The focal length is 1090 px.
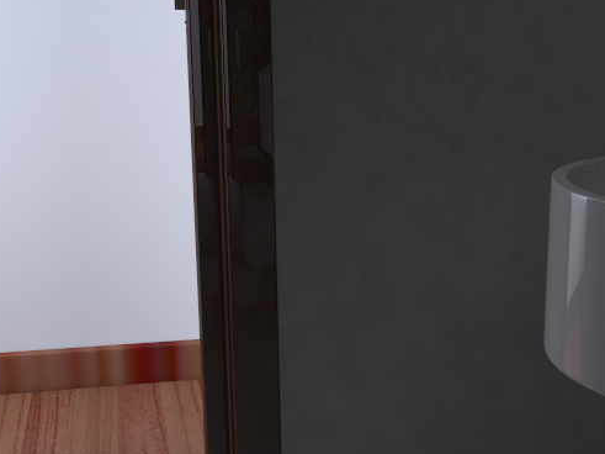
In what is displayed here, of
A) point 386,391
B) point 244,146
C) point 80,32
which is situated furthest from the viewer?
point 80,32

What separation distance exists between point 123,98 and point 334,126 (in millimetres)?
1605

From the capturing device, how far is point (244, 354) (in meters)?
1.41

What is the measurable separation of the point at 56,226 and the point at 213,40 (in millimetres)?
1631

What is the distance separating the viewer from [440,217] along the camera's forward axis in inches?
55.7

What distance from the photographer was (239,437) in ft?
4.68

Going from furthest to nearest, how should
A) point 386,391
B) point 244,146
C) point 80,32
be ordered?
point 80,32 → point 386,391 → point 244,146

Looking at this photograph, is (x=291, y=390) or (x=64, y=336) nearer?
(x=291, y=390)

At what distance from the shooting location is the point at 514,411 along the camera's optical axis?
149 cm

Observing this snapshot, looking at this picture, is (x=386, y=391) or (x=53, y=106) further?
(x=53, y=106)

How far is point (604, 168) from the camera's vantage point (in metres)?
1.11

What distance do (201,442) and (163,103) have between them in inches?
34.9

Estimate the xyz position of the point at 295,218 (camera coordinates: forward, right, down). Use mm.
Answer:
(1384, -9, -10)

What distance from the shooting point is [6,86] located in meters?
2.83

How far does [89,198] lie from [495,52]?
5.69ft

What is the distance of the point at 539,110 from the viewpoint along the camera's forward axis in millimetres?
1408

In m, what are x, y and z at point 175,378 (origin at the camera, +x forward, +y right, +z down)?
(3.03, -0.35, 0.42)

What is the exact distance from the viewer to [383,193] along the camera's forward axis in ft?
4.58

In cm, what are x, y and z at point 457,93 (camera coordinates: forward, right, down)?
(139, 20, -17)

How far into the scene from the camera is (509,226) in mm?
1433

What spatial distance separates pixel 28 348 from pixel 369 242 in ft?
5.86

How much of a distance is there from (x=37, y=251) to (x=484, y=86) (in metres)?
1.80

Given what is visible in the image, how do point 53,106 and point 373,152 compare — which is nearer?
point 373,152
